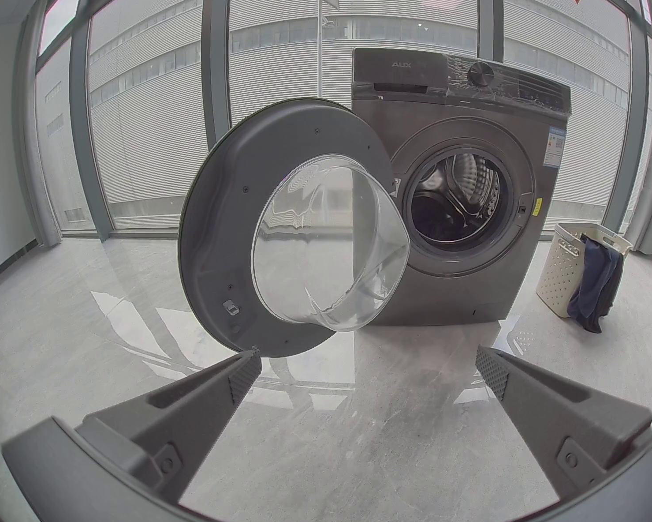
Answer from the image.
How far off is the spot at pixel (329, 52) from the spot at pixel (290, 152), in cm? 109.6
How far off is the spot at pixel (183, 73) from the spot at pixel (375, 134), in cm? 138.1
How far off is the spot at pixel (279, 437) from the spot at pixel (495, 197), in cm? 87.8
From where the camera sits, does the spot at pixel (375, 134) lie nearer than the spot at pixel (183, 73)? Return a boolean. true
